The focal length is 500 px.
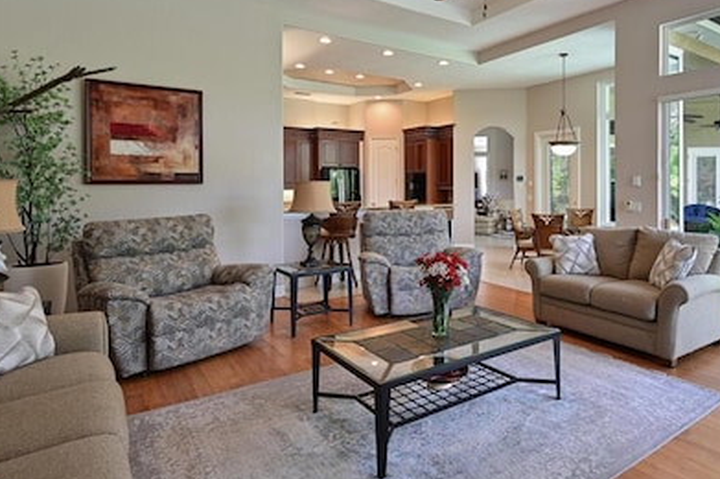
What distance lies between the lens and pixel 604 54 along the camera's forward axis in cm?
661

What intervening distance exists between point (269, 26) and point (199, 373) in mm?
3622

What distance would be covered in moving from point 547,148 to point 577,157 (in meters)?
0.71

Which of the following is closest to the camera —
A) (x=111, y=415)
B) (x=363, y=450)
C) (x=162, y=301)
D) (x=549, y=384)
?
(x=111, y=415)

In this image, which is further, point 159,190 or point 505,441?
point 159,190

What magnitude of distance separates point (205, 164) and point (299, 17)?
1970 millimetres

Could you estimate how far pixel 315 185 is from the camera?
5055 millimetres

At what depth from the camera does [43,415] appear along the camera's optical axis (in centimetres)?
218

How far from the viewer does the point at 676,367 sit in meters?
3.32

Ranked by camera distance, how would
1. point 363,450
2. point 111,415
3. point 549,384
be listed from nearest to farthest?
1. point 111,415
2. point 363,450
3. point 549,384

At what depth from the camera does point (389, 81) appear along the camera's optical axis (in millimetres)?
10284

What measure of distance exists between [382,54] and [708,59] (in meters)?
4.04

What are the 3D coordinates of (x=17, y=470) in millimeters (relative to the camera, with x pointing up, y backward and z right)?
(-682, -1806, -1005)

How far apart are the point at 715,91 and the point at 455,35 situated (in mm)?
3374

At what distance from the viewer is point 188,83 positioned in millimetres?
5166

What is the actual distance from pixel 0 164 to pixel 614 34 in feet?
20.4

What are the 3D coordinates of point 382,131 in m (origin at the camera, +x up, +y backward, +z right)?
(2.43, -11.07, 0.55)

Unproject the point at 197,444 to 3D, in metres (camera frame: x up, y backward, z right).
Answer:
(-1.02, -2.84, -0.78)

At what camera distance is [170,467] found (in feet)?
8.72

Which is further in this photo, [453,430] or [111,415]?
[453,430]

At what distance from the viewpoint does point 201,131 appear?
17.3 ft

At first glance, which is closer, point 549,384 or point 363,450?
point 363,450

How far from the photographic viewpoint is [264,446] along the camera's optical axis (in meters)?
2.75
